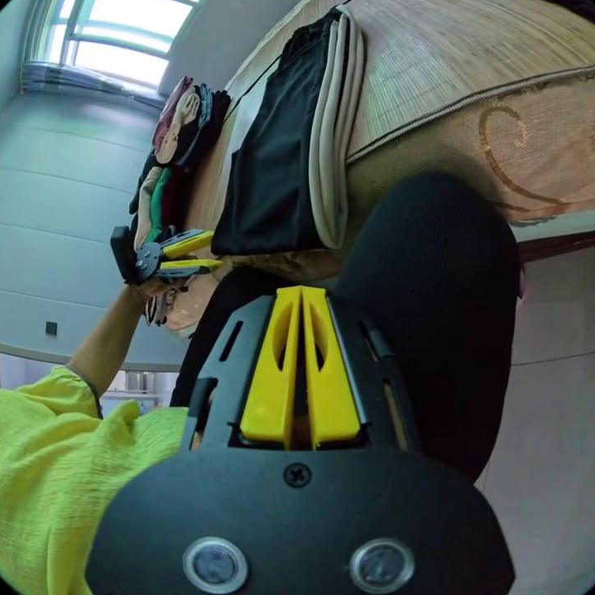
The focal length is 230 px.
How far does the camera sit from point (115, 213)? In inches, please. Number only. 67.2
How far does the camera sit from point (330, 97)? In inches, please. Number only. 8.7
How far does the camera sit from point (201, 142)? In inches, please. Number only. 34.2
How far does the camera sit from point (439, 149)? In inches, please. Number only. 6.5
